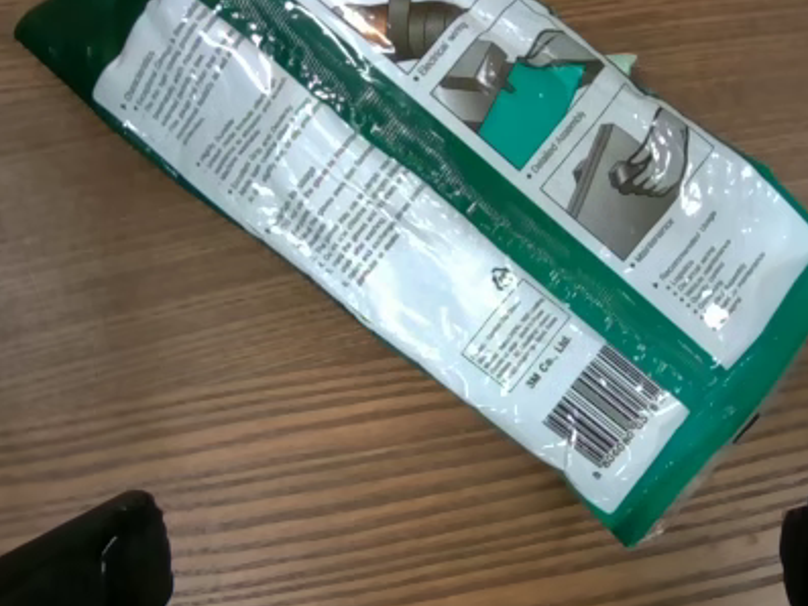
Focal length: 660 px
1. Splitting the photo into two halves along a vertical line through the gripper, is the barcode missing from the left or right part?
left
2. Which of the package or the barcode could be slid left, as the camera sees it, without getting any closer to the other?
the package
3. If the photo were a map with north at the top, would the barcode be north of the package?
no
